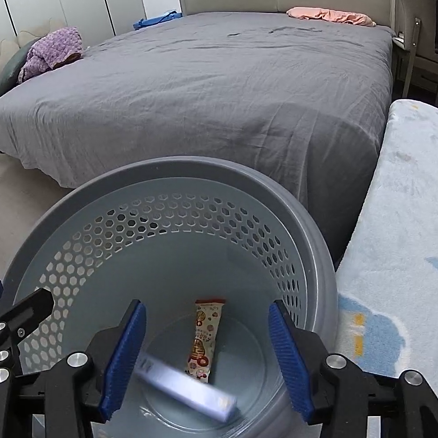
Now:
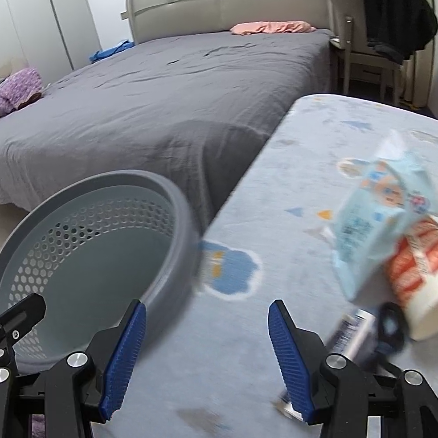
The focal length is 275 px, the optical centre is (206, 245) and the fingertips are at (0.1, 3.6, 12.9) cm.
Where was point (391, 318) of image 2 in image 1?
out of view
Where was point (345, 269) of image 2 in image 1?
out of view
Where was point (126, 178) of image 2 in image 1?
[214, 171]
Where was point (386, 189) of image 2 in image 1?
out of view
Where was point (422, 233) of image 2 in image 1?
out of view
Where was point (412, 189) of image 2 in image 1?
out of view
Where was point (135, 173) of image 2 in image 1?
[227, 167]
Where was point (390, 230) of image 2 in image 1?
out of view
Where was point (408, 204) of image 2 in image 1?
out of view
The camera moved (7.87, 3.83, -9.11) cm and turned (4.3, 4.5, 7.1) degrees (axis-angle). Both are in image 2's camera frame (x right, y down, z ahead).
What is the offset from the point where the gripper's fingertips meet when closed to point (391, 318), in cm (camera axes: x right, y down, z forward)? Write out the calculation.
In image 1: out of view, so can't triangulate
Estimated depth ≈ 16.2 cm
Right of the camera ≈ 13.5 cm
Down from the camera ≈ 5.4 cm
Offset = (right, down, depth) - fingertips = (13.5, 5.4, 16.2) - (0.1, 3.6, 12.9) = (13.4, 1.8, 3.3) cm
Is that point where the fingertips would close? no
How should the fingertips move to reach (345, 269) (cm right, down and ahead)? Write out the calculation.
In image 1: out of view, so can't triangulate
Estimated depth ≈ 19.2 cm
Right of the camera ≈ 10.7 cm
Down from the camera ≈ 1.9 cm
Offset = (right, down, depth) - fingertips = (10.7, 1.9, 19.2) - (0.1, 3.6, 12.9) = (10.6, -1.7, 6.3) cm
Is that point where the fingertips would close? no
